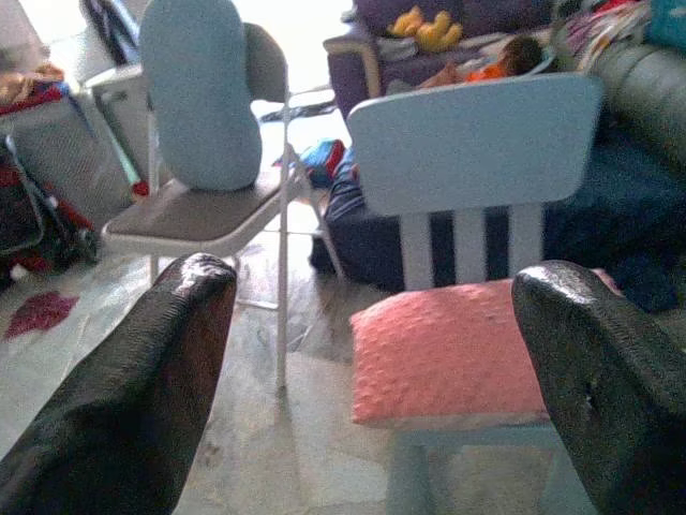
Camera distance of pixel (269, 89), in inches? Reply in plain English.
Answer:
Approximately 37.3 inches.
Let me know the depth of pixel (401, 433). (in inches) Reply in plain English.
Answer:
About 23.6 inches from the camera.
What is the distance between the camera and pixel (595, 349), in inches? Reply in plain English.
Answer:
2.8 inches or so.
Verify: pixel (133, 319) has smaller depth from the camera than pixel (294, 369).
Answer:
yes
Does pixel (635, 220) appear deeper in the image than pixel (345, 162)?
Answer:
no
